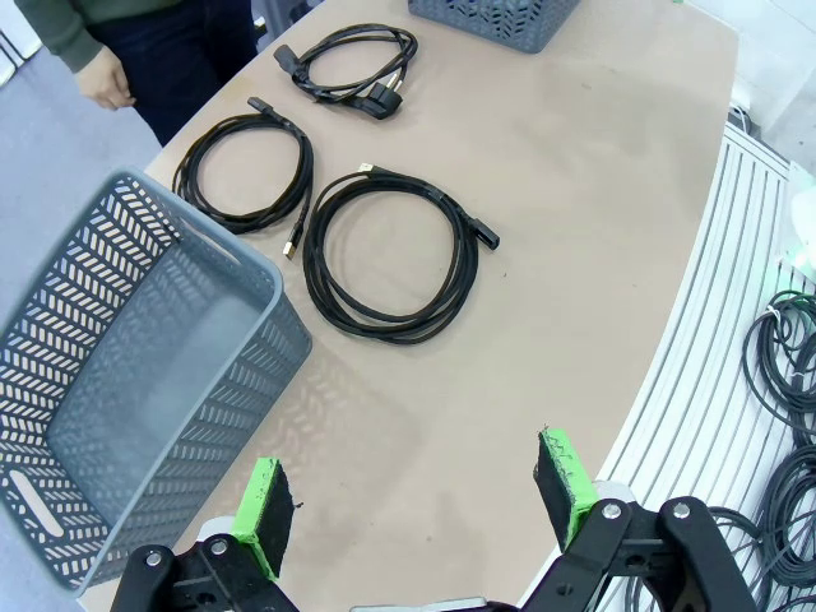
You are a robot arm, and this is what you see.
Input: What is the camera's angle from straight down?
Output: ~19 degrees
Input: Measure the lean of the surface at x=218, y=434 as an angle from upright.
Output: ~0 degrees
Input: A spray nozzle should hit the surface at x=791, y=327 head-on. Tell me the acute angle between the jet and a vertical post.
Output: ~13 degrees
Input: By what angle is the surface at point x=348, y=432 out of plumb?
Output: ~90 degrees
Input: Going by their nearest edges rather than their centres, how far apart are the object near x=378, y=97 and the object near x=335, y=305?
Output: ~6.6cm
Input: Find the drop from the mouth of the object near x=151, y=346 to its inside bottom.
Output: ~11.9cm
